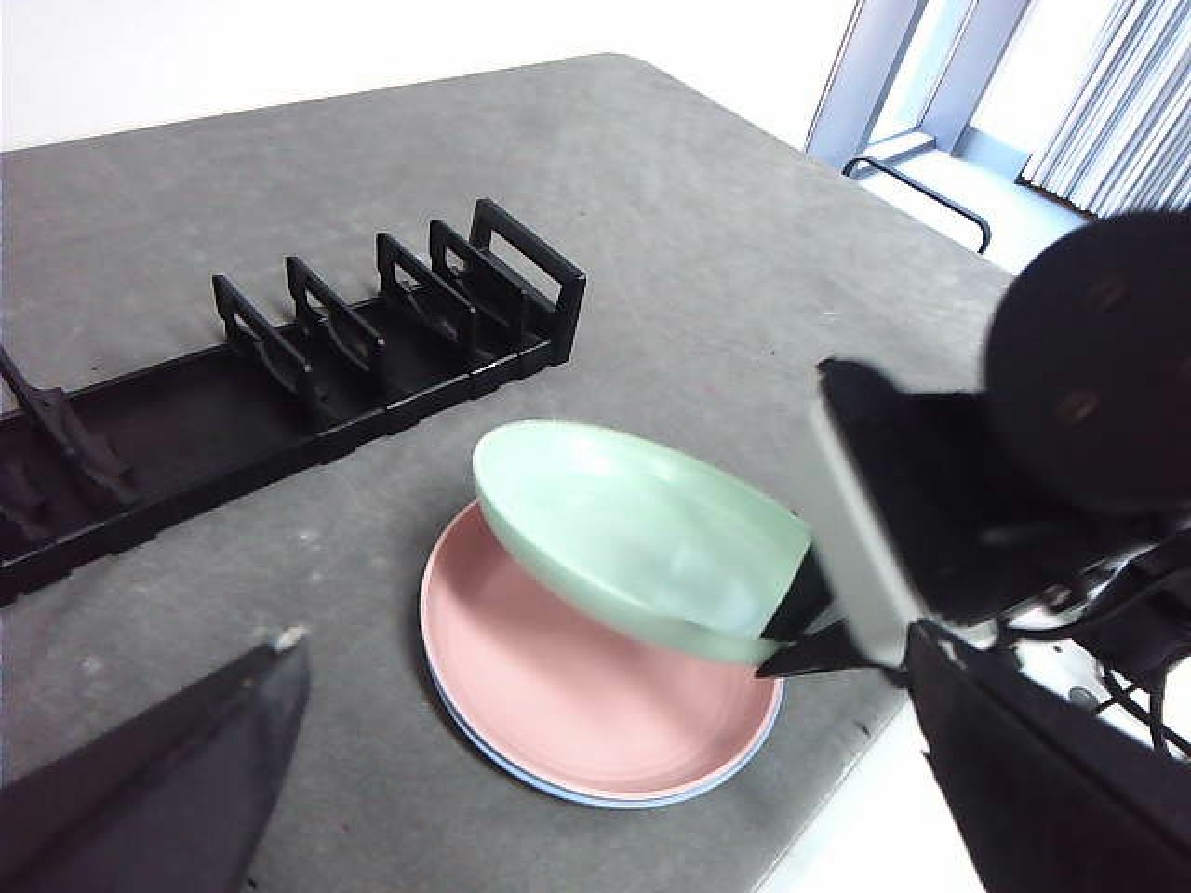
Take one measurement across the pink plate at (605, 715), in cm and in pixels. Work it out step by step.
Physical span: about 18.1 cm
Opposite edges: (421, 591), (730, 772)
Span in pixels = sqrt((730 - 421)^2 + (772 - 591)^2) = 358 px
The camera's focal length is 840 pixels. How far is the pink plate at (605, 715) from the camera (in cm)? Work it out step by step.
Depth = focal length * physical span / span in pixels = 840 * 18.1 / 358 = 42.5 cm
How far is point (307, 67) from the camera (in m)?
0.856
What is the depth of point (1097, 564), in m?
0.244
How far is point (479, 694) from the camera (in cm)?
43.4
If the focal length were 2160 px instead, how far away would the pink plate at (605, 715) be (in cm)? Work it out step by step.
Depth = focal length * physical span / span in pixels = 2160 * 18.1 / 358 = 109.2 cm
